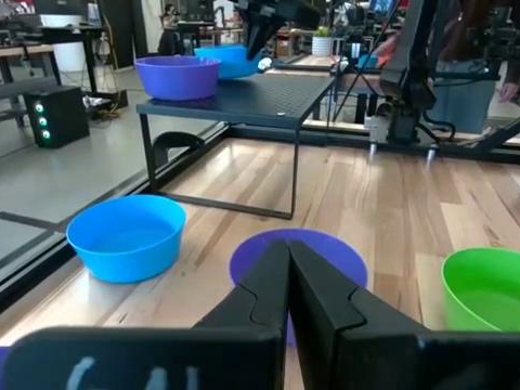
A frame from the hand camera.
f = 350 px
Input: From which side should air be blown at the purple bowl at (179,79) to move it away from the photo's middle, left or right?
Output: right
Input: Suppose two grippers wait at opposite side edges of the image. Which one, right or left, has the shorter reach to the purple bowl at (179,79)?
Output: left
